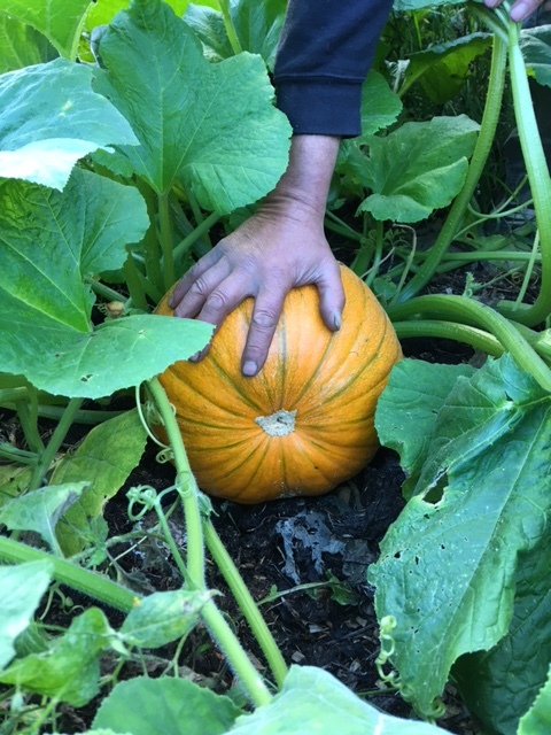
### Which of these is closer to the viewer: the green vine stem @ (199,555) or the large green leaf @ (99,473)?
the green vine stem

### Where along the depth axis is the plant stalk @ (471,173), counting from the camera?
1.397 m

